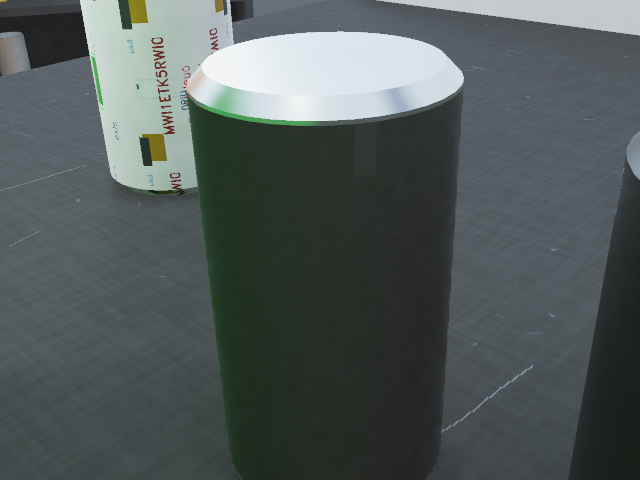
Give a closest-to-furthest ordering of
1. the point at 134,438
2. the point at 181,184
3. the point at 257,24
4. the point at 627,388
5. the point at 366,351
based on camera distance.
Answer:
the point at 627,388, the point at 366,351, the point at 134,438, the point at 181,184, the point at 257,24

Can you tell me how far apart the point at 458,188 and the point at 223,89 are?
0.261 metres

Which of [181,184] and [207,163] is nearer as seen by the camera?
[207,163]

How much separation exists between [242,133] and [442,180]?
0.047 meters

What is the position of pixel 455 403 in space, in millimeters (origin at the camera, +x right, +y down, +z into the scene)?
(46, 55, 248)

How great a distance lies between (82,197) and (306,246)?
0.904ft

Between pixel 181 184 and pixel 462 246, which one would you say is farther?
pixel 181 184

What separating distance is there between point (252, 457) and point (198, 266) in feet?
0.472

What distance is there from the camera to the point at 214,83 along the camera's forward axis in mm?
161

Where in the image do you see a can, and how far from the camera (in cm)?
(329, 248), 16.2 cm

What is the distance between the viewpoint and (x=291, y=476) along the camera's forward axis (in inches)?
7.78

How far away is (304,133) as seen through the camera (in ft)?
0.492

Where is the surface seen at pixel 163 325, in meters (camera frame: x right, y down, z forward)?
(-0.062, 0.034, 0.294)

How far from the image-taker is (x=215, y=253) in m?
0.180

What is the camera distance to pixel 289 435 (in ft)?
0.626

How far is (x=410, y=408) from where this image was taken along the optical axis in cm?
19.3

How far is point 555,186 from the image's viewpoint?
39.9 cm

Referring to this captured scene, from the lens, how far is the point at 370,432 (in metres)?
0.189
